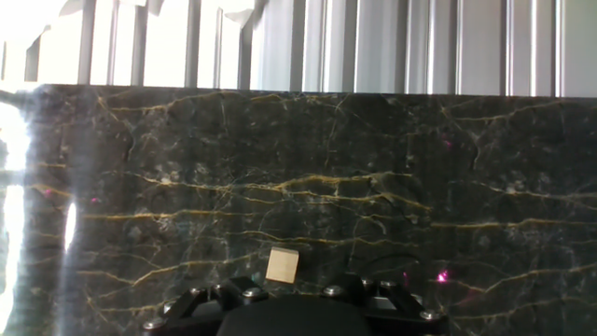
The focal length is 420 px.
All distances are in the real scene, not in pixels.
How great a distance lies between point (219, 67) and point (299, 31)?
0.07 meters

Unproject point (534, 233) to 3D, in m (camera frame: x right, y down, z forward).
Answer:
(0.174, 0.052, 0.316)

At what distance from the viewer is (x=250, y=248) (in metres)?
0.31

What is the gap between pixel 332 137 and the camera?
317mm

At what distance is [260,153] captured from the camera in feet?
1.04

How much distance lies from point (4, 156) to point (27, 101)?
4.4 cm

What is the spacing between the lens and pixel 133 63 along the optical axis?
319 millimetres

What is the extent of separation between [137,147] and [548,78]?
1.035 ft

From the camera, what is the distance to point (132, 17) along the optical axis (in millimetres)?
321

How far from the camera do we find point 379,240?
31.3 centimetres

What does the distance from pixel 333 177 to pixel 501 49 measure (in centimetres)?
16.3

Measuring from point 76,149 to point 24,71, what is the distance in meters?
0.07

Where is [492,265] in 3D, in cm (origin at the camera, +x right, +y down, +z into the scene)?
(14.2, 7.5, 31.4)

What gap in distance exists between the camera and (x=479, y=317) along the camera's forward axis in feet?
1.02

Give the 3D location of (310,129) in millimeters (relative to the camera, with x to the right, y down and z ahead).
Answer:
(7, -26, 318)

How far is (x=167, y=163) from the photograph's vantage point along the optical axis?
31.4 cm

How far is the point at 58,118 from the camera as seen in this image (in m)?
0.31

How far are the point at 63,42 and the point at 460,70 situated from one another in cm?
30.1
